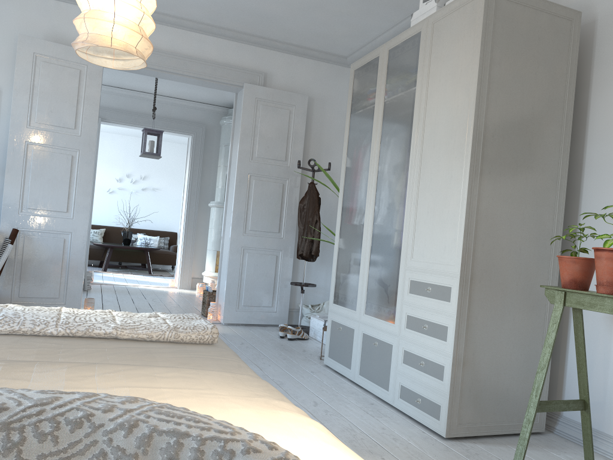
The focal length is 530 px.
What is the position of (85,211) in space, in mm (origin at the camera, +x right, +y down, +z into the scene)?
(-1931, -250, 4634)

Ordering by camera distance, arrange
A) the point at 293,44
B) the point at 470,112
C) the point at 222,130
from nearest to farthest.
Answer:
the point at 470,112 → the point at 293,44 → the point at 222,130

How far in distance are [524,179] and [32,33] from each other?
416 centimetres

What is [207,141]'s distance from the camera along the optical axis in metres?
8.11

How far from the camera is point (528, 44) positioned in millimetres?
2614

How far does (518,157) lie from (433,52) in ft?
2.45

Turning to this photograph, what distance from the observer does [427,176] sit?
282 cm

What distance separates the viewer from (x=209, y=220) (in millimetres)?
7896

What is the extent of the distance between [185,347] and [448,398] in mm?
1485

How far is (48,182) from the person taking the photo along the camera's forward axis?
448 cm

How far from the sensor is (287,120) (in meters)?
5.29

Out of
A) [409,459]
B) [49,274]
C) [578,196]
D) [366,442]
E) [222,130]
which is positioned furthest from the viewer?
[222,130]

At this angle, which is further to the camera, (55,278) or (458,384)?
(55,278)

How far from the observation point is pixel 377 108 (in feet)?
11.2

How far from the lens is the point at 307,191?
5061mm

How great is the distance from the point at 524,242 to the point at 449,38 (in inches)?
44.0

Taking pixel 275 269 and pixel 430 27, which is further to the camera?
pixel 275 269

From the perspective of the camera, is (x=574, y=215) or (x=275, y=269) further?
(x=275, y=269)

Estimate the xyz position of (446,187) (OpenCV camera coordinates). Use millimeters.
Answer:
(701, -263, 2661)

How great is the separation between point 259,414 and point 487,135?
6.69ft

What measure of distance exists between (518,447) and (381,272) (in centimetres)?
336

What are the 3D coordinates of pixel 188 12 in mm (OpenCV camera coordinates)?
(-1056, -2031, 4742)

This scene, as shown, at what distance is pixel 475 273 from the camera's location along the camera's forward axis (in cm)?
253
